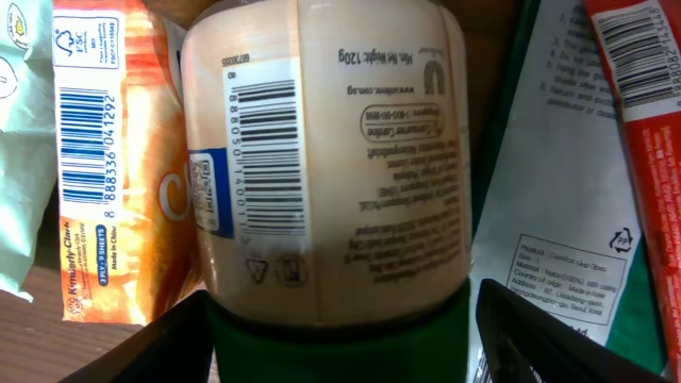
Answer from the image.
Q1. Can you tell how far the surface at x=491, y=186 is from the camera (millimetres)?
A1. Roughly 113 millimetres.

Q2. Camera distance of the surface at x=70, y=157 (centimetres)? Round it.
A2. Roughly 8 centimetres.

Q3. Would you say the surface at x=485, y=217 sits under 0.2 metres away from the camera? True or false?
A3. True.

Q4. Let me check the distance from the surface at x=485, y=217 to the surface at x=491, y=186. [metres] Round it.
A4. Roughly 0.01 metres.

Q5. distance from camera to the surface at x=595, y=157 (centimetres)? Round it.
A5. Roughly 11 centimetres.

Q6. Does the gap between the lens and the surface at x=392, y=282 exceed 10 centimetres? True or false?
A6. False.

